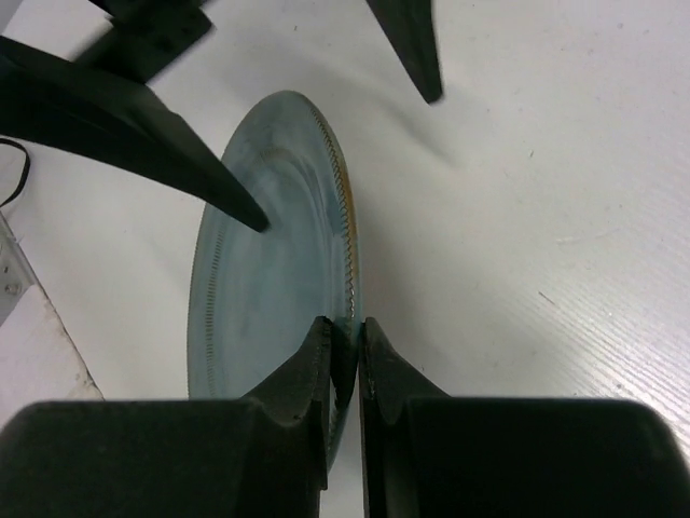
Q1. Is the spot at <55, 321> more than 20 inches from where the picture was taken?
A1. No

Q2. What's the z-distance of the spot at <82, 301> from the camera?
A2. It's roughly 37.2 centimetres from the lens.

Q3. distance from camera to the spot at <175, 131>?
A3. Approximately 15.6 centimetres.

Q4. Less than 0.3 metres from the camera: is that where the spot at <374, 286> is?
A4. Yes

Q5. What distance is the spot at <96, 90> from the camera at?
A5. Somewhere near 12.4 centimetres.

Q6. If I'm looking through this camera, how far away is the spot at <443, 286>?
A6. Looks like 24.1 centimetres.

